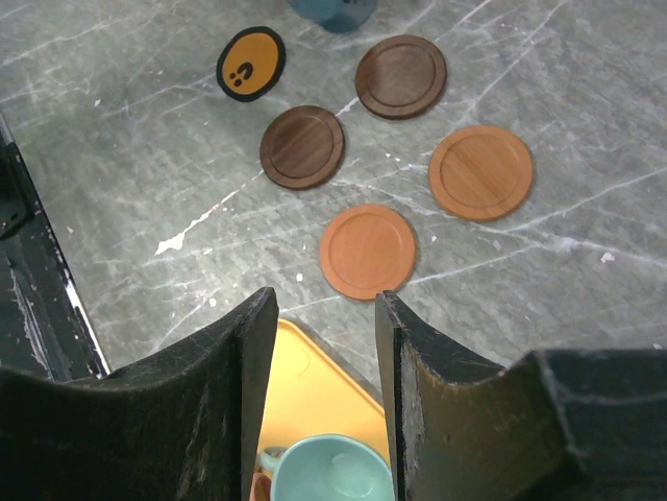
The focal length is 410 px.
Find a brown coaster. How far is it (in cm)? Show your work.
Position in the image: (480, 169)
Endpoints: (428, 173), (533, 173)
Apparent size = 533 − 428 = 105 px
Actual size ≈ 8.9 cm
Depth = focal length × actual size ÷ apparent size = 410 × 8.9 ÷ 105 = 34.8 cm
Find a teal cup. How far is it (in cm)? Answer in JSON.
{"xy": [325, 467], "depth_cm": 34.3}
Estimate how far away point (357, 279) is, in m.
0.376
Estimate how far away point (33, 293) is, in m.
0.467
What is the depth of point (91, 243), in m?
0.464
